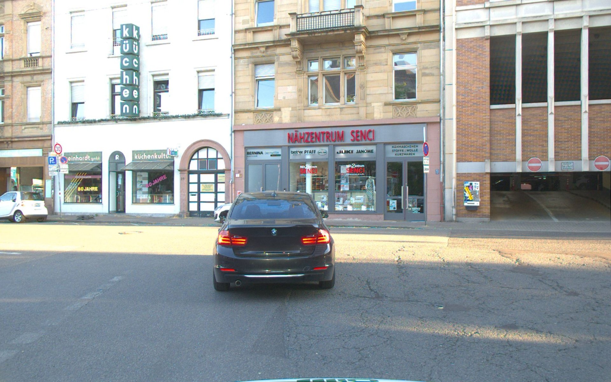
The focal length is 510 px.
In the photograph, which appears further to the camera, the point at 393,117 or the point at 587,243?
the point at 393,117

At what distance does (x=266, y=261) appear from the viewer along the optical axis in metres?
6.72

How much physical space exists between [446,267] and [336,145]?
53.1 feet

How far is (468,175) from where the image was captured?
2337 cm

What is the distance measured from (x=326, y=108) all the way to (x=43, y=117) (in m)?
17.7

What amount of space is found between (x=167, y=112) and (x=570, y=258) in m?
28.9

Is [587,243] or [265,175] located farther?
[265,175]

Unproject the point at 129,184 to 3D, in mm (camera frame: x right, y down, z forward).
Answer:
(-10213, -205, 28956)

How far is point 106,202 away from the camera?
96.6 ft

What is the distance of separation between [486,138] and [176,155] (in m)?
15.9

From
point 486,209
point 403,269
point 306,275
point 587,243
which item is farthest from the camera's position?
point 486,209

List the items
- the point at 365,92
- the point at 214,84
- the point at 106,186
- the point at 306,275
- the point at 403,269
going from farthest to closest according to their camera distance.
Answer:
the point at 106,186
the point at 214,84
the point at 365,92
the point at 403,269
the point at 306,275

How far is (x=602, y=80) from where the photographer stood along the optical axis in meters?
32.6

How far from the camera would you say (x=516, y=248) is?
1226 centimetres

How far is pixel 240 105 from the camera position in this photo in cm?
2684

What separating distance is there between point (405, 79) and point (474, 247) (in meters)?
19.9

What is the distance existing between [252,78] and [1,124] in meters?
17.2

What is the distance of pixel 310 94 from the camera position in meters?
29.2

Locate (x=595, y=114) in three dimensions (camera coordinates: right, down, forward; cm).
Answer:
(1220, -298, 2197)

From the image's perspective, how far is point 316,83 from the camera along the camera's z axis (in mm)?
30390

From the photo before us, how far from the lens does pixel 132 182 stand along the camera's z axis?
28.9 metres

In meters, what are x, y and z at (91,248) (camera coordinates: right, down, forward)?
(-5.80, 1.52, 13.60)

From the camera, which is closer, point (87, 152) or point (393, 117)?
point (393, 117)
